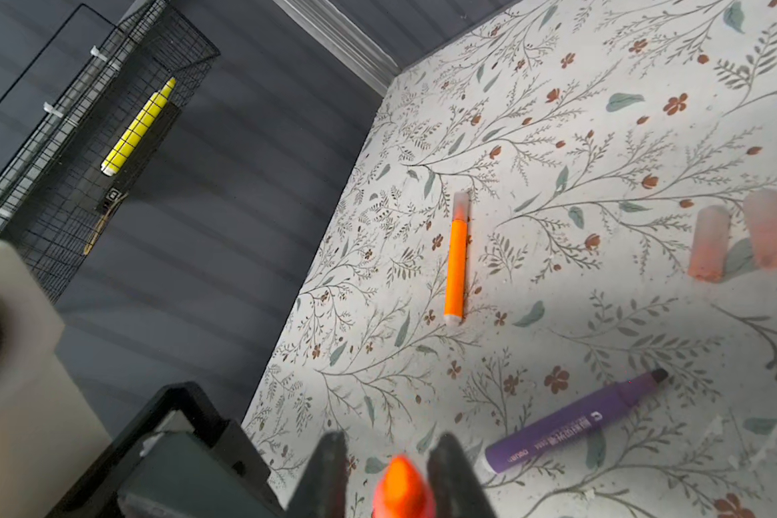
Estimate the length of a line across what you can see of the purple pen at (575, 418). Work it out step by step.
Real span ≈ 11.7 cm
Edges: (486, 460), (666, 377)
Span in the image = √((666 − 486)² + (460 − 377)²) = 198 px
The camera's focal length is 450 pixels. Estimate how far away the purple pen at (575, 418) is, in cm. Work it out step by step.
Distance = focal length × real span / span in the image = 450 × 11.7 / 198 = 26.6 cm
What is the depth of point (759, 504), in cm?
19.0
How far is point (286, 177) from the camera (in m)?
0.741
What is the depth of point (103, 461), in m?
0.130
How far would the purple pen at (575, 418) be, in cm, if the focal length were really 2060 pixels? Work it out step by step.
Distance = focal length × real span / span in the image = 2060 × 11.7 / 198 = 121.7 cm
